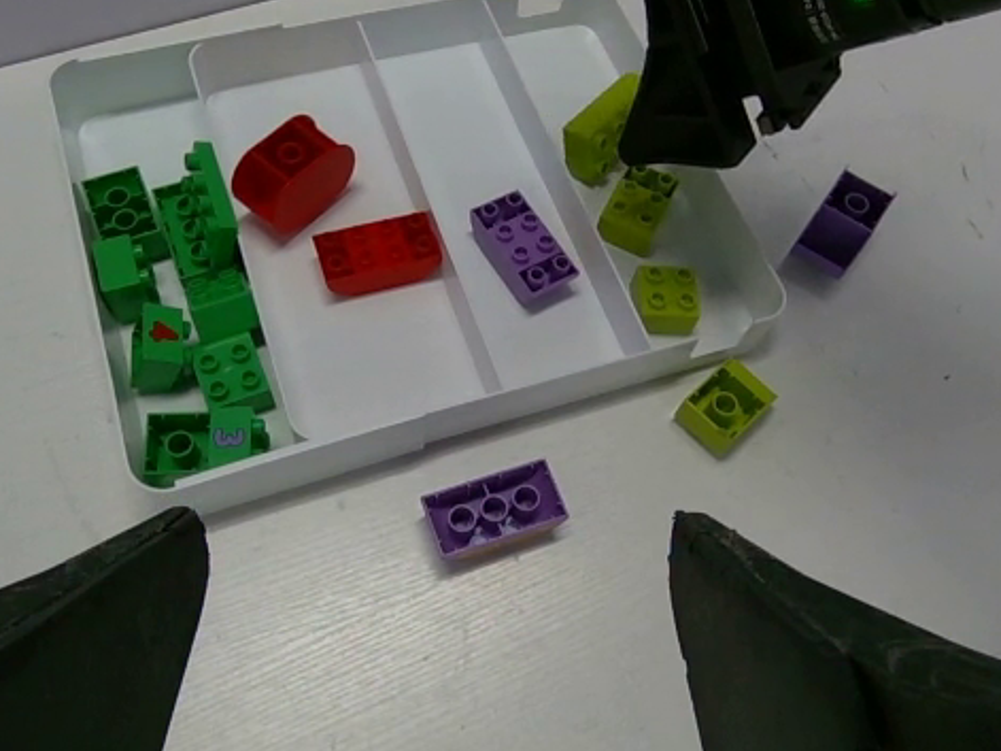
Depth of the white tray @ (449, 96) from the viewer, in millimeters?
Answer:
518 millimeters.
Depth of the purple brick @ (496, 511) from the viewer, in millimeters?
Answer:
403 millimeters.
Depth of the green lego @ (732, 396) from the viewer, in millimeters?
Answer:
426 millimeters.
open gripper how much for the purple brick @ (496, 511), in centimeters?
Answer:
3.5 centimeters.
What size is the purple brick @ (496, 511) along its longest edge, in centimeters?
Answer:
6.3 centimeters.
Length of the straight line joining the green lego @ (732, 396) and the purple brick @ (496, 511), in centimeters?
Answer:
13.6 centimeters.
